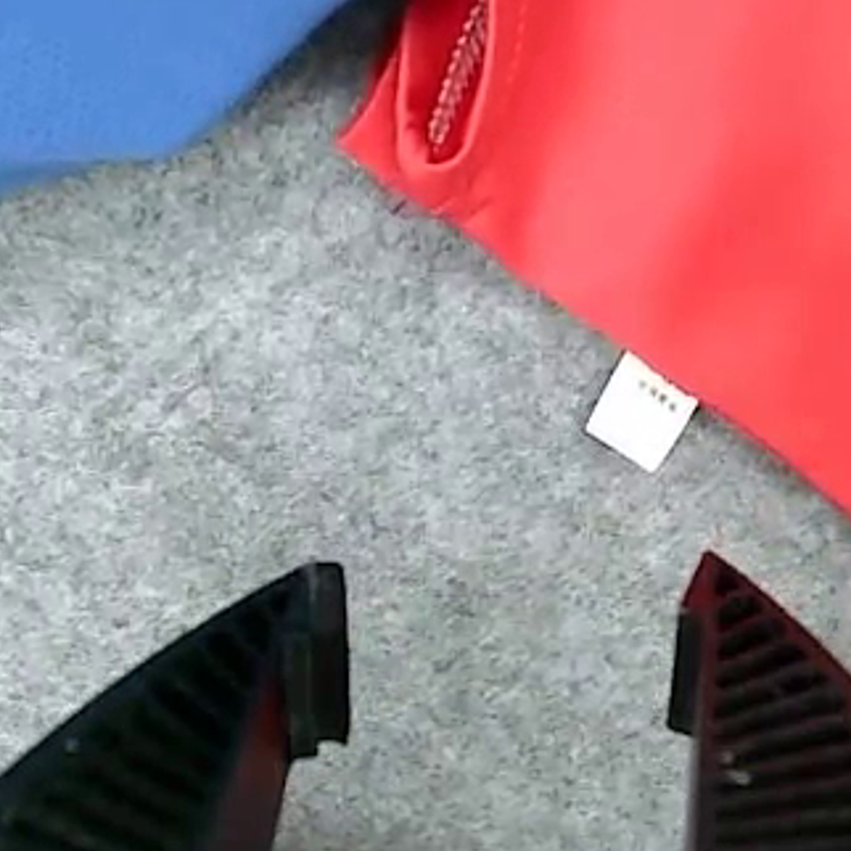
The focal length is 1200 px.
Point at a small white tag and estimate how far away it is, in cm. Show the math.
Position in the image: (640, 416)
Endpoints: (606, 391), (677, 437)
Size in pixels = sqrt((677 - 606)^2 + (437 - 391)^2) = 85 px
Actual size ≈ 1.6 cm
Distance = focal length * actual size / size in pixels = 1200 * 1.6 / 85 = 22.6 cm
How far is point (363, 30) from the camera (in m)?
0.191
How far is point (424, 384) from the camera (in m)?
0.218
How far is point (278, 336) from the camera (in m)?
0.214
